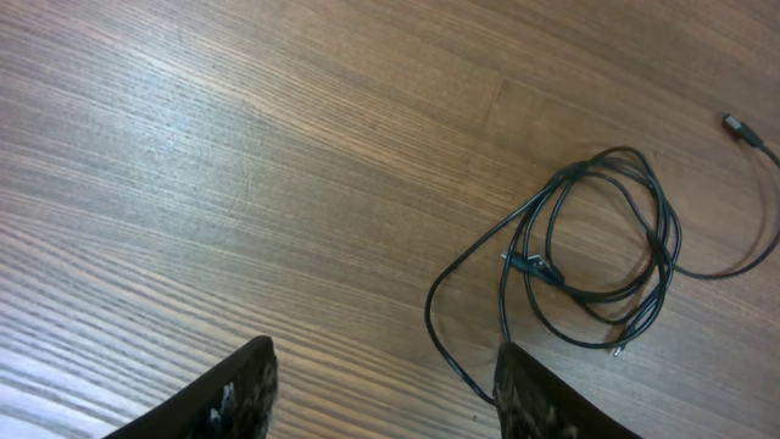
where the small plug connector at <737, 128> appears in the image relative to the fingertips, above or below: above
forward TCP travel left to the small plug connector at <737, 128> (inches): 10.3
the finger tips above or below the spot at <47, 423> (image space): above
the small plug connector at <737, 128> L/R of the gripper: right
